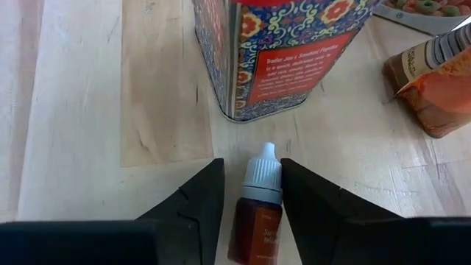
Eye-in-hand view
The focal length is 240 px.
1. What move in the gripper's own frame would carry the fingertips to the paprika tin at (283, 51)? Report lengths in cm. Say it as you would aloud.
Zero centimetres to the right, then five centimetres up, then two centimetres back.
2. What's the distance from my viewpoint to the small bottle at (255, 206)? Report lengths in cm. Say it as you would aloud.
Nine centimetres.
